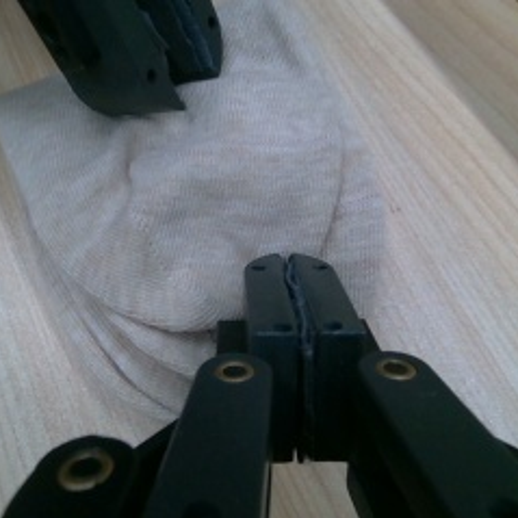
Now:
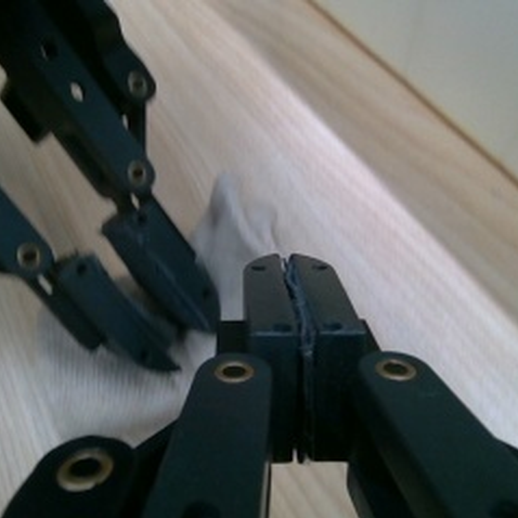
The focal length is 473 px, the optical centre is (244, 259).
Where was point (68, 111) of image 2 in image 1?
moved
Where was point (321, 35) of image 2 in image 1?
out of view
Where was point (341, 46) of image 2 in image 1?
out of view
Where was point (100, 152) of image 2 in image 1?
moved
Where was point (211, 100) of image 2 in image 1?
out of view
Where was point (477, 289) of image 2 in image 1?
out of view
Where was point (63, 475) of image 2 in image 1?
on the gripper
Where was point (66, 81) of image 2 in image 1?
out of view
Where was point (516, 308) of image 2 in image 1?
out of view
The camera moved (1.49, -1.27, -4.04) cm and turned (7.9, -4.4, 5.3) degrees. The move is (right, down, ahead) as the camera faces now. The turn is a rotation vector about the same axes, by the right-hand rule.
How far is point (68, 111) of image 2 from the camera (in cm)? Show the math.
In image 1: it moved, so can't triangulate
Estimated depth ≈ 11.0 cm
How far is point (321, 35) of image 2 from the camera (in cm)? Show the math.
In image 1: out of view, so can't triangulate
Estimated depth ≈ 23.3 cm
